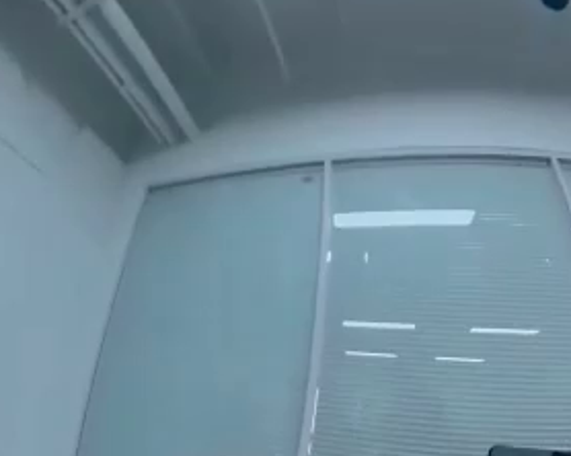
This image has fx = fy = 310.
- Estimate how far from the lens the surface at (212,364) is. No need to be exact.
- 4 feet
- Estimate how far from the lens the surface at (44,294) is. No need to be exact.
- 4 feet
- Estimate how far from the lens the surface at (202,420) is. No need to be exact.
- 4 feet
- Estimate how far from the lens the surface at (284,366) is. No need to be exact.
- 4 feet
